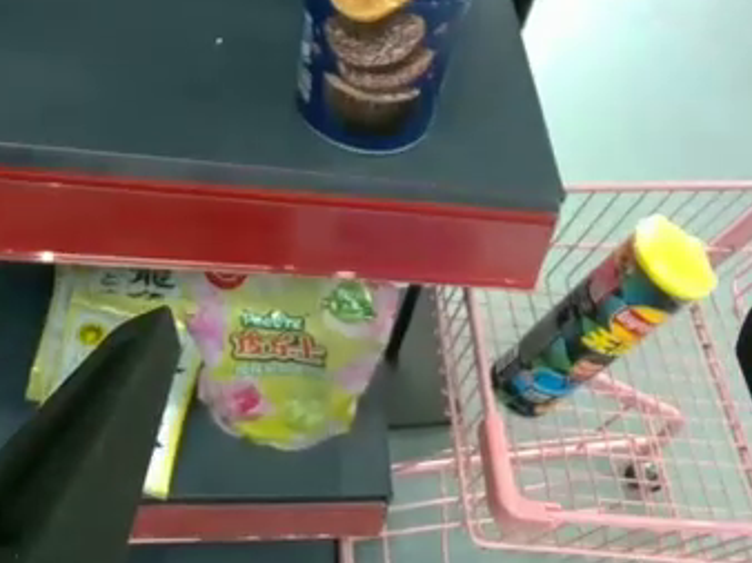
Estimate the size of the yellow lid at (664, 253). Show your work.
True span ~ 6.9 cm
Edges: (634, 233), (714, 286)
Span in the image = sqrt((714 - 634)**2 + (286 - 233)**2) = 96 px
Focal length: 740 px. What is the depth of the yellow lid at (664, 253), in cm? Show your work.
Depth = focal length * true span / span in the image = 740 * 6.9 / 96 = 53.2 cm
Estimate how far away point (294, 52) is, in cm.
36.1
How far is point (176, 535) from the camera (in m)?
0.693
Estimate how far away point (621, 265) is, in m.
0.529
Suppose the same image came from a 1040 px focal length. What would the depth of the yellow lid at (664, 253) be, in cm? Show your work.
Depth = focal length * true span / span in the image = 1040 * 6.9 / 96 = 74.8 cm
